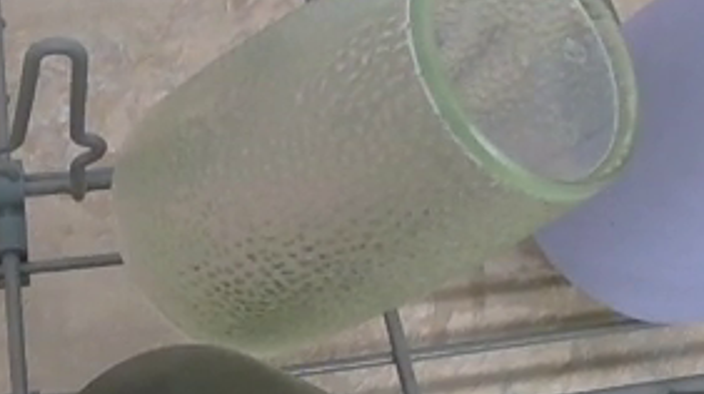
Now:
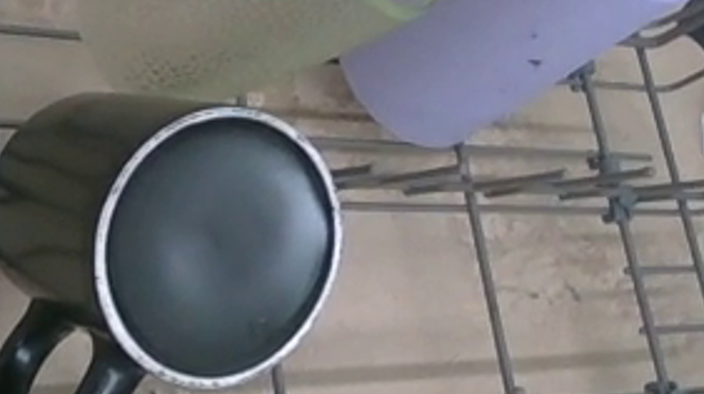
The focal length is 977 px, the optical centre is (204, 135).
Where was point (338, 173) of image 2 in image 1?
[557, 372]
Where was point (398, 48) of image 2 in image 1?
[603, 198]
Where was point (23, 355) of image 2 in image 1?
out of view
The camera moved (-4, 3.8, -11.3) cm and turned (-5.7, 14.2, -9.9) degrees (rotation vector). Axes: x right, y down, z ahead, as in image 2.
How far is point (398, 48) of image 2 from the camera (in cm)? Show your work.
Match in image 1: (603, 198)
Lens distortion: small
With the camera's turn undone = (603, 198) rotated by (5.7, -14.2, 9.9) degrees = (334, 143)
Disparity in y = 143 - 48 = 95 px
Pixels from centre = 143 - 135 = 8 px
Depth = (focal length * move down - pixels from centre * move ahead) / disparity = (977 * 3.8 - 8 * (-11.3)) / 95 = (3712.6 - (-90.4)) / 95 = 3803 / 95 = 40.0 cm
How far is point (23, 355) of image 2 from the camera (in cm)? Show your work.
Match in image 1: out of view, so can't triangulate
Depth ~ 31.9 cm
